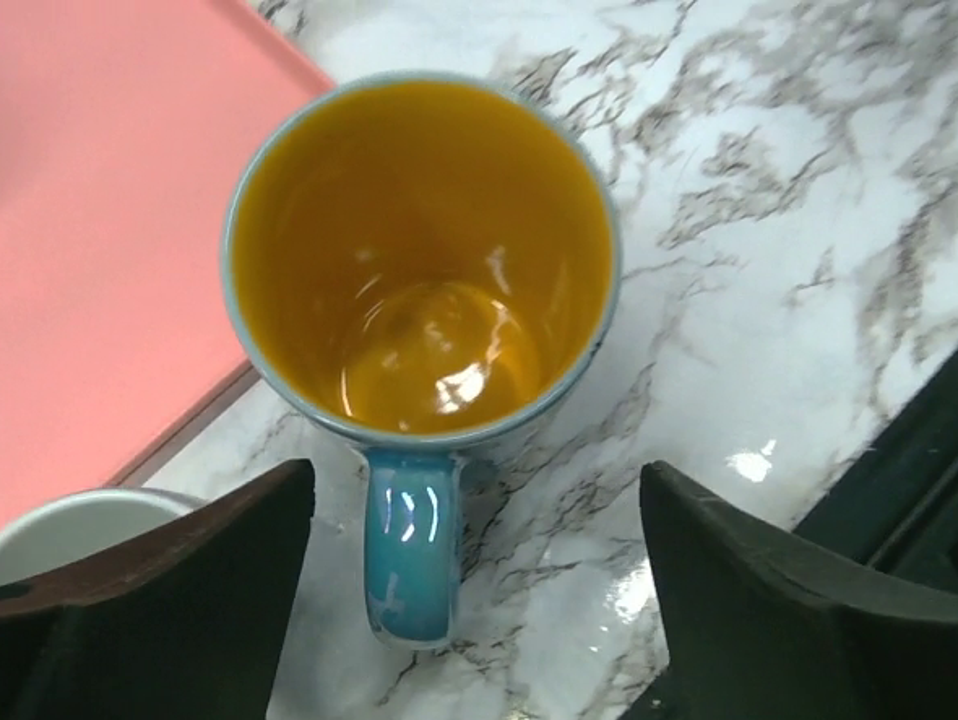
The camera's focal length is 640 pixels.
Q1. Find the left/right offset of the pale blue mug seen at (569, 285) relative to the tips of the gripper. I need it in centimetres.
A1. 2.3 centimetres right

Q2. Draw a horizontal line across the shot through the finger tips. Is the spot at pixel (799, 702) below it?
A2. yes

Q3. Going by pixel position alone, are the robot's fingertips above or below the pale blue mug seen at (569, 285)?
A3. below

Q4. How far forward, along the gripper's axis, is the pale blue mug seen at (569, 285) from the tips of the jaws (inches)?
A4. 1.6 inches

